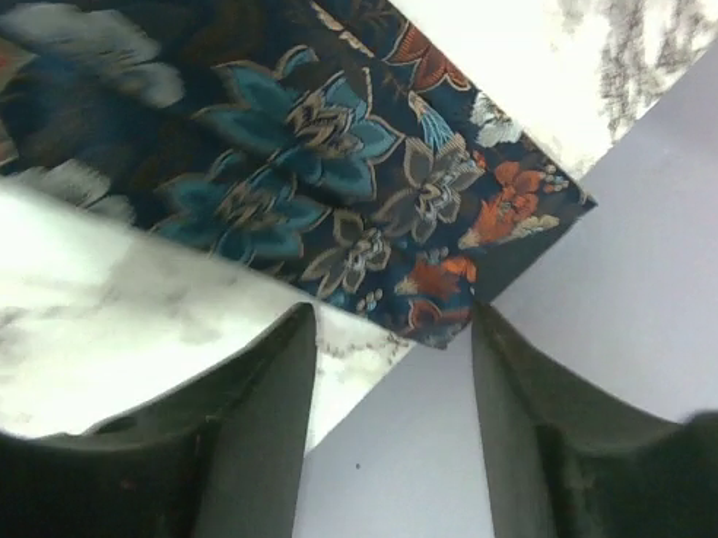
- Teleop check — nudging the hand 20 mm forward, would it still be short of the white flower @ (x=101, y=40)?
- no
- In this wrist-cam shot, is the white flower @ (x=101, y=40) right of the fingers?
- no
